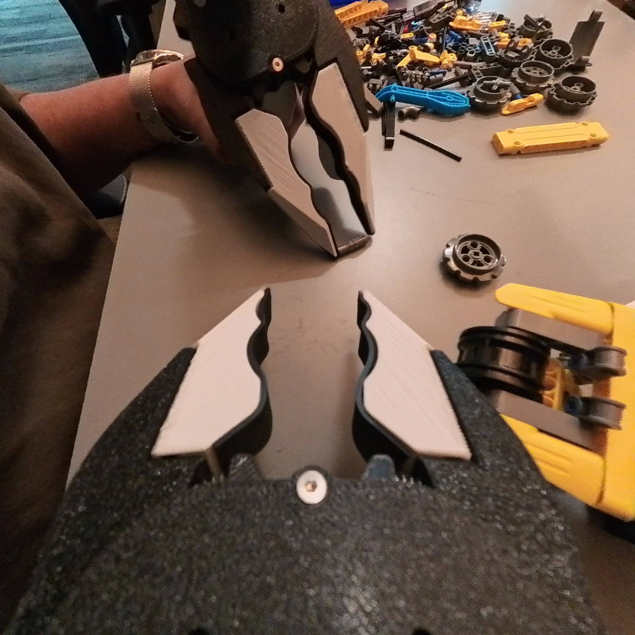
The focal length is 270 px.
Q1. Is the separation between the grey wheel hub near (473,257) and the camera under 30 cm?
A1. Yes.

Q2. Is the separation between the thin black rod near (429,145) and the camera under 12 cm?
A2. No.

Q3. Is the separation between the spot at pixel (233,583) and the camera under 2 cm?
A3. No.

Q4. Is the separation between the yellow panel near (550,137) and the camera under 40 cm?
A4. Yes.

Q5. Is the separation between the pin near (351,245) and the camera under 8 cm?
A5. No.

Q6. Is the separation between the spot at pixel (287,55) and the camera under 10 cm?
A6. No.

